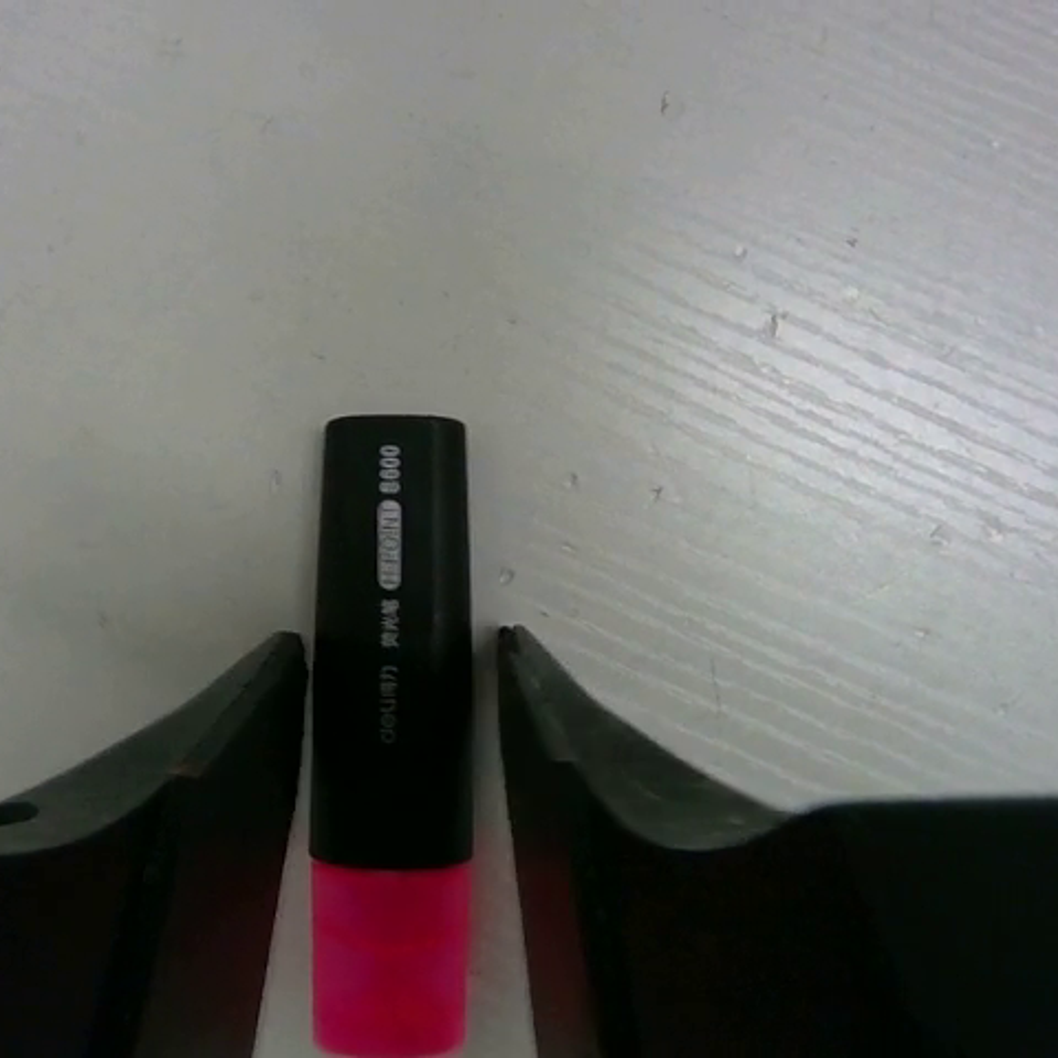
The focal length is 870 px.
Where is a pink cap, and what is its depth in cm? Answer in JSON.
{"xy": [391, 926], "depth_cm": 13.6}
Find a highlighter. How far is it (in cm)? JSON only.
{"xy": [391, 759], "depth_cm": 13.7}
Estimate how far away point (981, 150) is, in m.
0.14
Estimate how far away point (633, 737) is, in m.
0.10
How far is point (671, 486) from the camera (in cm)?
14.8
